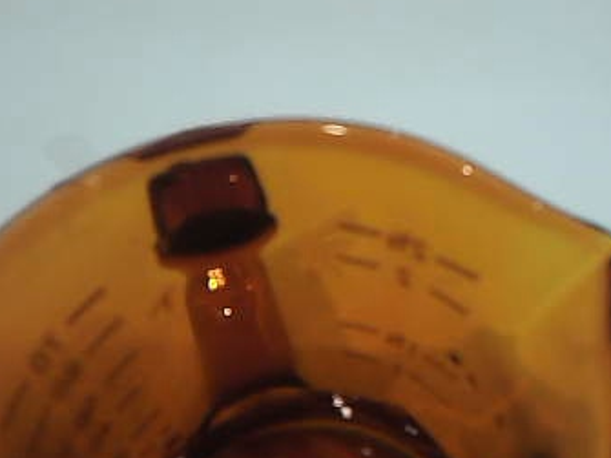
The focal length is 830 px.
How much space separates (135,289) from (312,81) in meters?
0.10

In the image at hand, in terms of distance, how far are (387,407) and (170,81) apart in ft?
0.32

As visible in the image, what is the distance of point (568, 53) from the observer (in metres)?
0.18

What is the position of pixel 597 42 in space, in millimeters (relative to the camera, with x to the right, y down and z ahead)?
(68, -43, 186)

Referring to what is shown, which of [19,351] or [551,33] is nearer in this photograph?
[19,351]

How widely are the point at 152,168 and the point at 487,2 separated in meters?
0.14

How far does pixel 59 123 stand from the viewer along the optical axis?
0.18 m

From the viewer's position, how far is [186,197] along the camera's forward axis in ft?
0.30

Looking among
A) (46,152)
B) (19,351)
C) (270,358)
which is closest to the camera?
(19,351)

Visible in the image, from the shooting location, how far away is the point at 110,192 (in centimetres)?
8.8

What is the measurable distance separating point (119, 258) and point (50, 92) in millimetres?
107

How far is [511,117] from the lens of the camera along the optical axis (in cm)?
17.2

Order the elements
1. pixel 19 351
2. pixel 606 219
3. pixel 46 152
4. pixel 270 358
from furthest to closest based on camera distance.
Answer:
pixel 46 152, pixel 606 219, pixel 270 358, pixel 19 351

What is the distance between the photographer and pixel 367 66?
18.5 centimetres

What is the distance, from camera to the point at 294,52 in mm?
190

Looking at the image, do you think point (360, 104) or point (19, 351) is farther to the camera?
point (360, 104)

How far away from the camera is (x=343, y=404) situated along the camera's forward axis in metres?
0.12

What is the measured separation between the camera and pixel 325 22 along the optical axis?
0.646ft

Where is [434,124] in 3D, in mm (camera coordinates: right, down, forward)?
(27, -22, 172)

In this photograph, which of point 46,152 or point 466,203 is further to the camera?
point 46,152

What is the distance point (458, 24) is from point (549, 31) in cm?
2.2

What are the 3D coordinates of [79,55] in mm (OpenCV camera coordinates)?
(-52, -40, 193)
